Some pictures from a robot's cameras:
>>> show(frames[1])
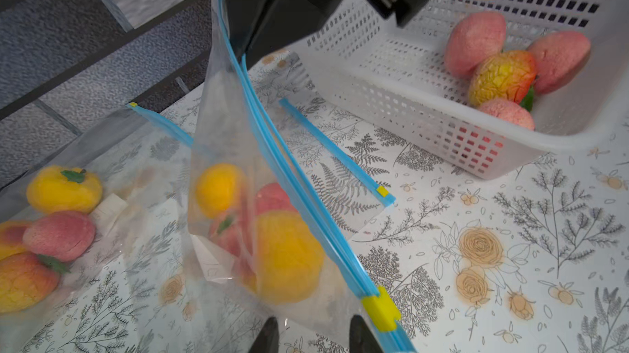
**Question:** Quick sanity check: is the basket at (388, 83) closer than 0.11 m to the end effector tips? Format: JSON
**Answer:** {"value": false}

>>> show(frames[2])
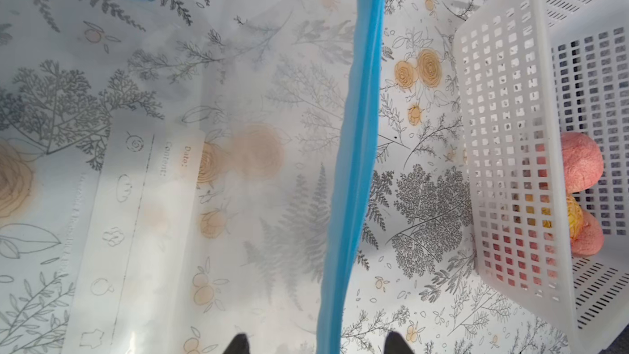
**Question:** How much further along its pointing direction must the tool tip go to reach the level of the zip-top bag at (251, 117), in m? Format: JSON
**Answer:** {"value_m": 0.153}

